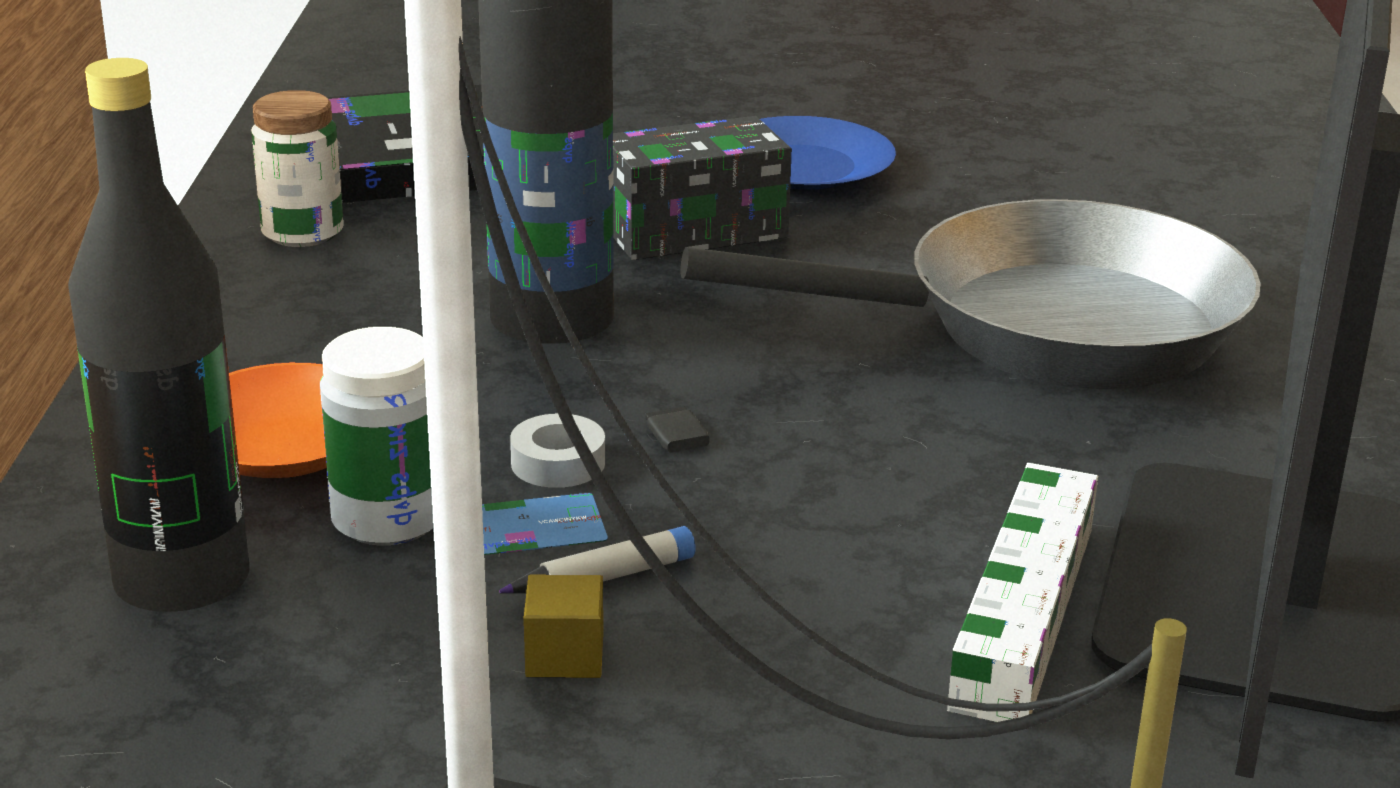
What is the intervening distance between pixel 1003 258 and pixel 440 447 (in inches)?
30.18

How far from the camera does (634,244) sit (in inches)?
59.96

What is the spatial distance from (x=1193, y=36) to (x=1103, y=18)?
0.095 metres

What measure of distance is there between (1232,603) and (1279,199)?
61.9 centimetres

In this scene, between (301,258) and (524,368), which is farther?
(301,258)

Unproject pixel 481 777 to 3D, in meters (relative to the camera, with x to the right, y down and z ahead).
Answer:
(-0.099, 0.174, 0.923)

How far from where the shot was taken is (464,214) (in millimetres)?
792

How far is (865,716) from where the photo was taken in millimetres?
849

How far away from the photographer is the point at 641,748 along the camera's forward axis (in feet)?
3.353

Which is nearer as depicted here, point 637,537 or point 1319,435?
point 637,537

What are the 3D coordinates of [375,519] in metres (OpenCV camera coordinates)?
(-0.186, 0.072, 1.165)

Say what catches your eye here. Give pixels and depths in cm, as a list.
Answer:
- bottle [154,369]: 104.8 cm

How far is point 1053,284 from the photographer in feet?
4.905

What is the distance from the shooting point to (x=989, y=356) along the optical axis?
1.381 meters

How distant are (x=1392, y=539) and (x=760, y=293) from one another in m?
0.493

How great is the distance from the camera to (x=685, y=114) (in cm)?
179.8

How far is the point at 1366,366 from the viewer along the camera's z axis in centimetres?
139.8

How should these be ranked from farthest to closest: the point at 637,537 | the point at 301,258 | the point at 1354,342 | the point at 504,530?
1. the point at 301,258
2. the point at 504,530
3. the point at 1354,342
4. the point at 637,537
